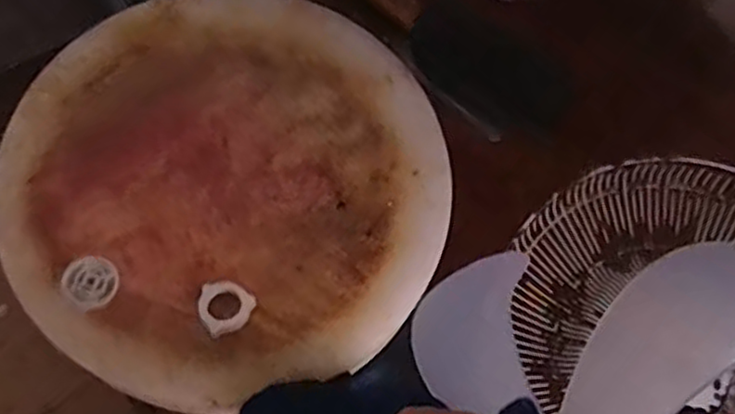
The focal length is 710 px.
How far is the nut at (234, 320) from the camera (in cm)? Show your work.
Edges: (197, 306), (256, 306)
Real size ≈ 5.3 cm
Apparent size = 256 - 197 = 59 px
Depth = focal length · real size / apparent size = 710 · 5.3 / 59 = 63.8 cm
